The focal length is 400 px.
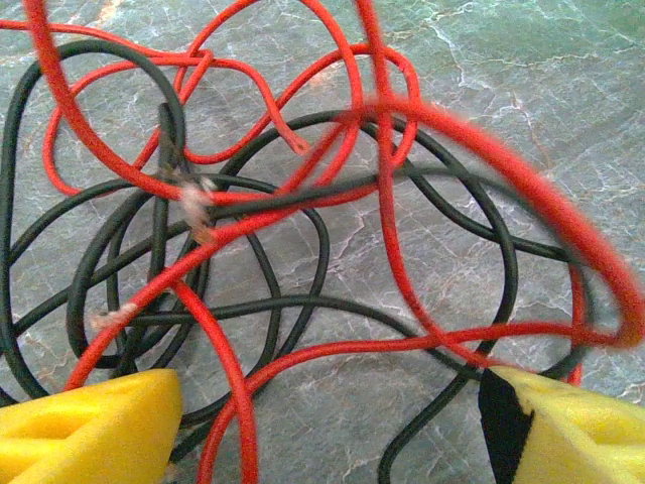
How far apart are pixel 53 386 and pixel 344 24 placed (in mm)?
188

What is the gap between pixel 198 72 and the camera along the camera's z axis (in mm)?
165

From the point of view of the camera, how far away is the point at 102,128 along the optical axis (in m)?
0.162

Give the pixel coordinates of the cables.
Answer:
(302, 202)

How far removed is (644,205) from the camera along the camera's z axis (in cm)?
14.6

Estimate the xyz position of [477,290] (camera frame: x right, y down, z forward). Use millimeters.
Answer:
(53, 16, 132)

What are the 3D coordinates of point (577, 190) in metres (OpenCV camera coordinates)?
(0.099, -0.020, 0.149)

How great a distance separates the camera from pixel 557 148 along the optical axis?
6.17 inches

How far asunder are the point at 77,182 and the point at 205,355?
0.283 ft

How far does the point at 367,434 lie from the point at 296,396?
2.3 cm

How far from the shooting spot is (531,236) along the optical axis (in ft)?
0.462

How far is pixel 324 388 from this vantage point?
0.120 m

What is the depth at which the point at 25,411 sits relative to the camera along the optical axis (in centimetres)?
7.2

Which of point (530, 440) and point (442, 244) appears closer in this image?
point (530, 440)

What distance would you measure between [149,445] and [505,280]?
11.0 cm

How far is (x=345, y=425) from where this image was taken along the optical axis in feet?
0.379

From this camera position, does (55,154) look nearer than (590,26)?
Yes
